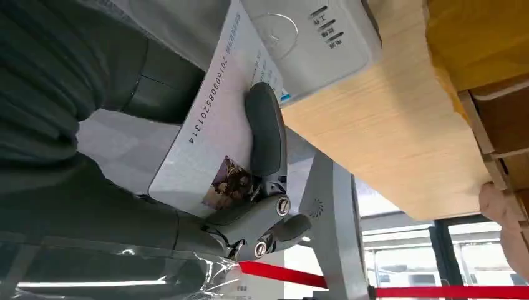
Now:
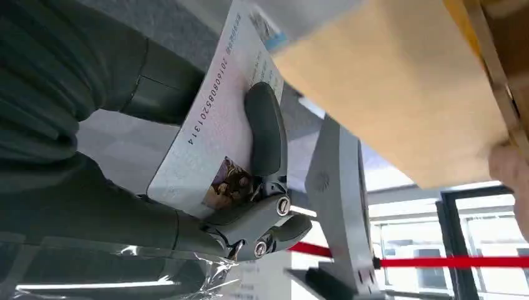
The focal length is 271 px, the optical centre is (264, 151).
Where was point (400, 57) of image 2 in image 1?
[394, 108]
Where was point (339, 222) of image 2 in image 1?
[333, 249]
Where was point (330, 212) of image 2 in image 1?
[324, 238]
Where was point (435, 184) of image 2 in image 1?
[428, 216]
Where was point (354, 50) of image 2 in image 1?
[351, 101]
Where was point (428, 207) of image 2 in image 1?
[422, 233]
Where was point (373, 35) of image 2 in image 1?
[369, 89]
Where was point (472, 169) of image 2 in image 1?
[463, 204]
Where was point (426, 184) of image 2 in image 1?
[420, 217]
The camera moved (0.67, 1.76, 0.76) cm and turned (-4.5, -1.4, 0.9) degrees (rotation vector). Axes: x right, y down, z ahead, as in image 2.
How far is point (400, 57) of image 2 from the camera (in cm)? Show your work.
In image 1: (394, 108)
Lens distortion: small
With the camera's turn undone = (394, 108) rotated by (4.5, 1.4, -0.9) degrees = (404, 83)
Disparity in y = 83 − 57 = 26 px
Pixels from centre = 83 − 151 = -68 px
Depth = (focal length × move down − pixels from centre × move ahead) ÷ disparity = (271 × 1.76 − (-68) × 0.76) ÷ 26 = (476.96 − (-51.68)) ÷ 26 = 528.64 ÷ 26 = 20.3 cm
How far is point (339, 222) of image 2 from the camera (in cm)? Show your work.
In image 1: (333, 249)
Lens distortion: small
With the camera's turn undone = (333, 249) rotated by (4.5, 1.4, -0.9) degrees = (340, 225)
Disparity in y = 225 − 222 = 3 px, too small to triangulate
Depth ≈ 112.9 cm
